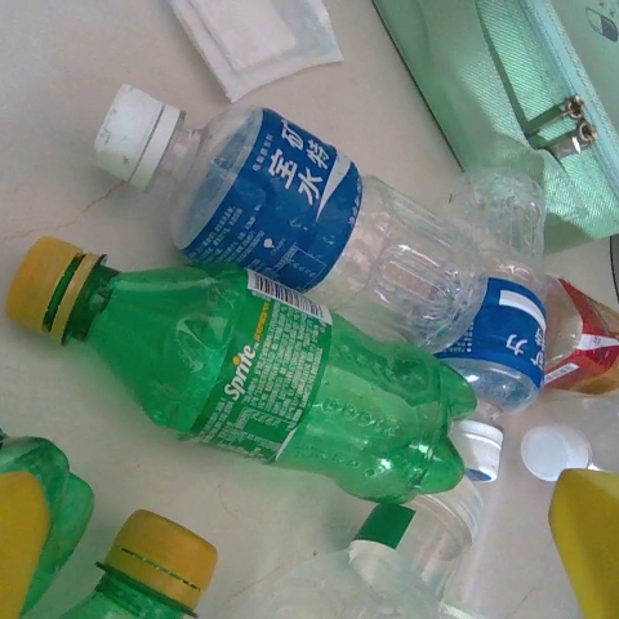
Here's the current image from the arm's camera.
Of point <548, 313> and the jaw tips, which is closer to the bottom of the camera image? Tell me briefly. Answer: The jaw tips are nearer the bottom of the camera image than point <548, 313>.
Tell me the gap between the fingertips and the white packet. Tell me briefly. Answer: Estimated at 9.3 inches.
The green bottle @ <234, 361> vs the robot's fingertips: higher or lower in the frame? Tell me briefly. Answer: The green bottle @ <234, 361> is higher in the frame.
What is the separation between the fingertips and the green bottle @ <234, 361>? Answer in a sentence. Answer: The gap is 2.4 inches.
